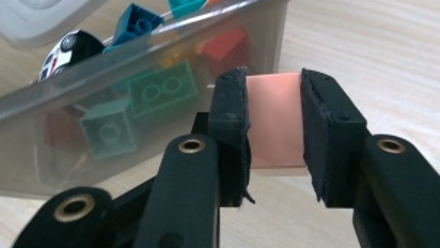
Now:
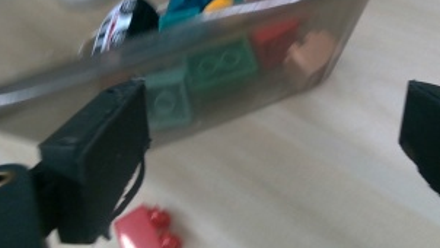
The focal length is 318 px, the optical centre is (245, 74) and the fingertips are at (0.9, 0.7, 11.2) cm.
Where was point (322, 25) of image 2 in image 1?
[253, 41]
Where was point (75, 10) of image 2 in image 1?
[23, 48]
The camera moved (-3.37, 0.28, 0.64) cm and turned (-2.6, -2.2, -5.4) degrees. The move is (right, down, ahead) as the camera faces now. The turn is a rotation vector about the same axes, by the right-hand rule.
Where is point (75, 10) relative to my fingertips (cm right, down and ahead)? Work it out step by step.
Same point in image 1: (23, 48)
Lens distortion: small
With the camera's turn undone = (23, 48) rotated by (2.6, 2.2, 5.4) degrees = (43, 14)
Disparity in x = 43 - 75 = -32 px
Pixels from centre = 43 - 245 = -202 px
Depth = (focal length * move right - pixels from centre * move ahead) / disparity = (318 * (-3.37) - (-202) * 0.64) / (-32) = (-1071.66 - (-129.28)) / (-32) = -942.38 / (-32) = 29.4 cm
Right of the camera ~ -15.9 cm
Down from the camera ~ -5.9 cm
Offset = (right, down, depth) - fingertips = (-15.9, -5.9, 29.4) - (0.9, 0.7, 11.2) = (-16.8, -6.6, 18.2) cm
Is that point where the fingertips would close? no
